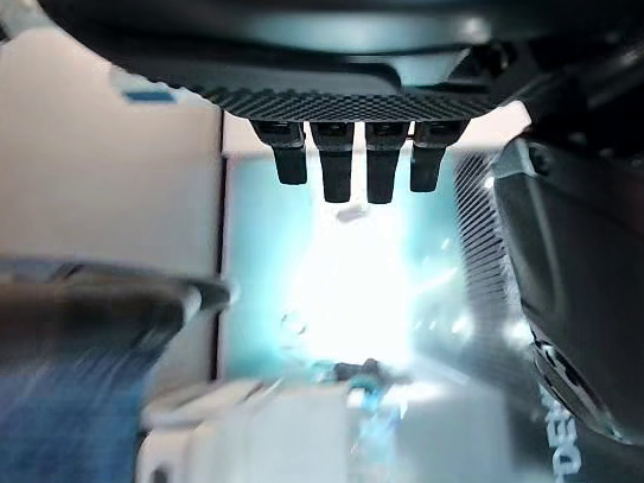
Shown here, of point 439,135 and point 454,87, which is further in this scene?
point 439,135

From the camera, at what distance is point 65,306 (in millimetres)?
130

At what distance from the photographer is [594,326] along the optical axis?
7.1 cm

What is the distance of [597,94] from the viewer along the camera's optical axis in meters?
0.058

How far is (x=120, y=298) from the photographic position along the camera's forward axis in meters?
0.142

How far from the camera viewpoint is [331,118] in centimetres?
8.1

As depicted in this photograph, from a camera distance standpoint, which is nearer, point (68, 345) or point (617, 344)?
point (617, 344)

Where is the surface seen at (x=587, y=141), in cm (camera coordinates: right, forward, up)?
(4.6, 5.8, 1.7)

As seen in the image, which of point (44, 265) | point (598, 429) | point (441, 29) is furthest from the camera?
point (44, 265)

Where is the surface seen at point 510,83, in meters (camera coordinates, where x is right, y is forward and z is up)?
(0.034, 0.062, 0.029)

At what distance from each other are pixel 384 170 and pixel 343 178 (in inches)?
0.73

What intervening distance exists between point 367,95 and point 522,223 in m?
0.045

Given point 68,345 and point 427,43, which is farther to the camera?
point 68,345

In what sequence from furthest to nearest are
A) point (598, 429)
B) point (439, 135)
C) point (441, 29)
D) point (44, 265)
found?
point (44, 265)
point (439, 135)
point (598, 429)
point (441, 29)

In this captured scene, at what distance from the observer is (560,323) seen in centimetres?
8.0

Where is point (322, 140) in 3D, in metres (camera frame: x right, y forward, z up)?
(0.000, 0.130, 0.036)

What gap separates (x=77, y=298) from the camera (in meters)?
0.133

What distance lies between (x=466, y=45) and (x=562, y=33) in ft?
0.045

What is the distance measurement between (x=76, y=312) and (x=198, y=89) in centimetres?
10.3

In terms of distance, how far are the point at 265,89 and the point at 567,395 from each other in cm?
10.2

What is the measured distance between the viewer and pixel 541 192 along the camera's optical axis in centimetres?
7.0

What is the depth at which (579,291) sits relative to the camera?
7.3cm

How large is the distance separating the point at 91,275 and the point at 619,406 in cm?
17.6
